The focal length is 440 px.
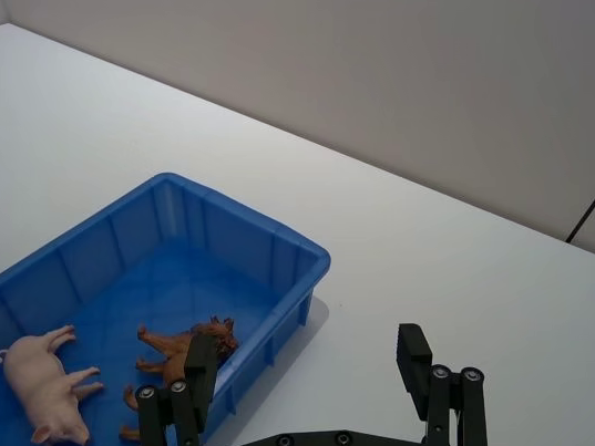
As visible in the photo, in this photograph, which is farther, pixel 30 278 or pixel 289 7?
pixel 289 7

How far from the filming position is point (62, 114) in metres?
0.586

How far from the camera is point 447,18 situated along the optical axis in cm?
42.2

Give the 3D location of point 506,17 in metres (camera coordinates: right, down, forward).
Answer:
(0.189, -0.186, 0.395)

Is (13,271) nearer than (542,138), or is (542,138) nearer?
(13,271)

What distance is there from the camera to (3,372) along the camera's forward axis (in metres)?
0.291

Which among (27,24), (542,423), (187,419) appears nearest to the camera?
(187,419)

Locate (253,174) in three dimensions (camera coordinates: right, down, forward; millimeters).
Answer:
(-53, -58, 519)

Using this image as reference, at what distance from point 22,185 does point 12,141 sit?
96 mm

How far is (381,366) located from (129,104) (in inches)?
19.63

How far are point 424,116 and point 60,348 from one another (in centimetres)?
42.0

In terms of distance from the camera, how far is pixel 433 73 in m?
0.457

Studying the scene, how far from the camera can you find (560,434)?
316 millimetres

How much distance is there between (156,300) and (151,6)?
0.453 m

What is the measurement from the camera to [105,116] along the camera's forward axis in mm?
591

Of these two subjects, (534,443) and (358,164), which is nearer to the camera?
(534,443)

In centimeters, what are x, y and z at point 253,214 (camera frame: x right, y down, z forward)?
(-3.6, -0.7, 35.9)

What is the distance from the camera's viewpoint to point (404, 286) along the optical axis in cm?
40.7

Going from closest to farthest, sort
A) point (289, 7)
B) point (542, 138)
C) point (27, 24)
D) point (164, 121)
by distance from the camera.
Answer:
point (542, 138)
point (289, 7)
point (164, 121)
point (27, 24)

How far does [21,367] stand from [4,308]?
0.145 ft

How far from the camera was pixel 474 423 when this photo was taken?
0.432 feet

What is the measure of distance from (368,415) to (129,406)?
0.171m

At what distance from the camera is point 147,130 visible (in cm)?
57.4
